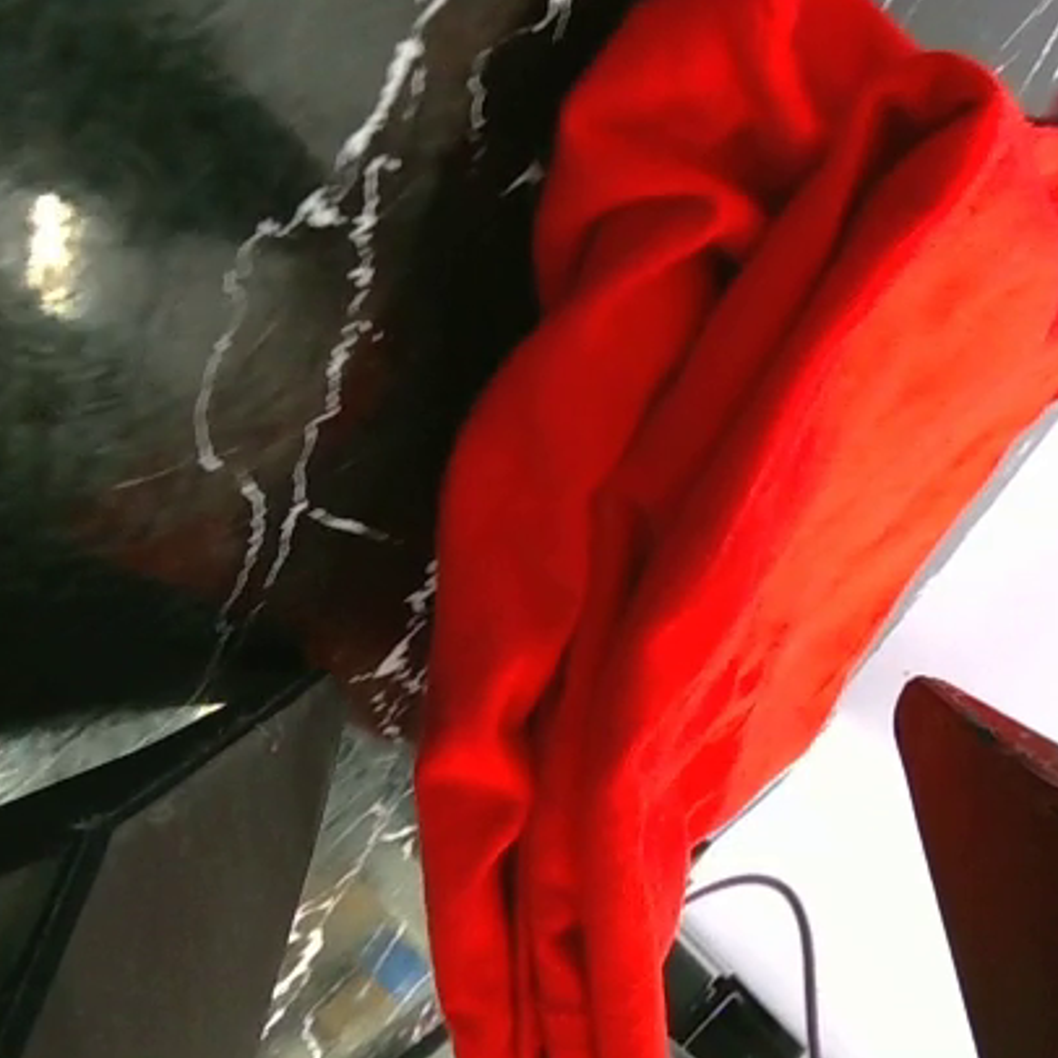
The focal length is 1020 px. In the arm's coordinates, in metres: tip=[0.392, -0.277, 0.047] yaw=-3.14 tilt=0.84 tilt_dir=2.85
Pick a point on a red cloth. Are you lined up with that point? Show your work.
Red cloth: at (816, 251)
Going straight down, the gripper lands at: (460, 552)
Gap right in the picture ≈ 0.031 m
Gap up in the picture ≈ 0.066 m
Picture right, in the arm's axes = (cos(yaw), sin(yaw)) = (cos(-3.14), sin(-3.14)) = (-1.000, -0.002)
Picture up, in the arm's axes = (-sin(yaw), cos(yaw)) = (0.002, -1.000)
Move = gap right × picture right + gap up × picture up = 0.031 × (-1.000, -0.002) + 0.066 × (0.002, -1.000) = (-0.031, -0.066) m
Goal = tip + move = (0.392, -0.277) + (-0.031, -0.066) = (0.361, -0.343) m
Distance to move = √((-0.031)² + (-0.066)²) = 0.073 m
Lined up (within 0.02 m)? 0.073 ≥ 0.02, so no
